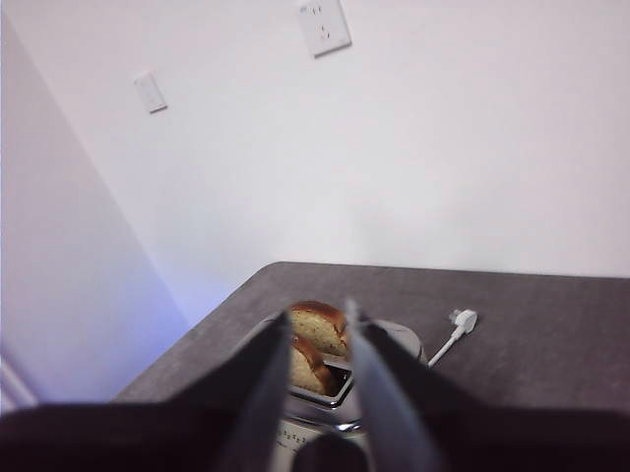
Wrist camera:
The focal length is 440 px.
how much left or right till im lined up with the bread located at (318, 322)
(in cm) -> 0.4 cm left
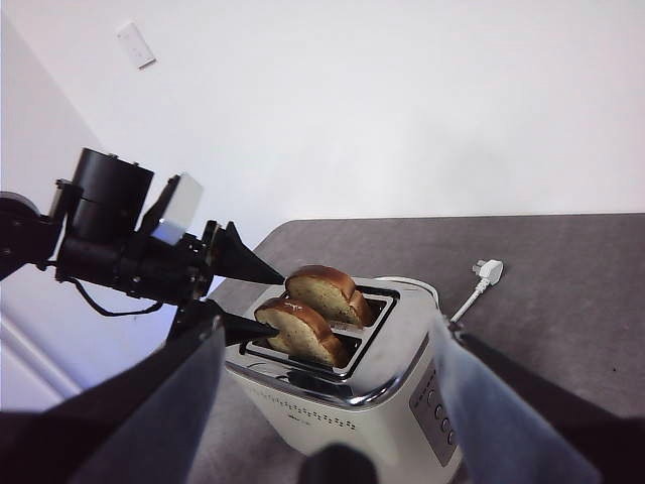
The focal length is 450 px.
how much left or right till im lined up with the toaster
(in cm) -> 4.2 cm right
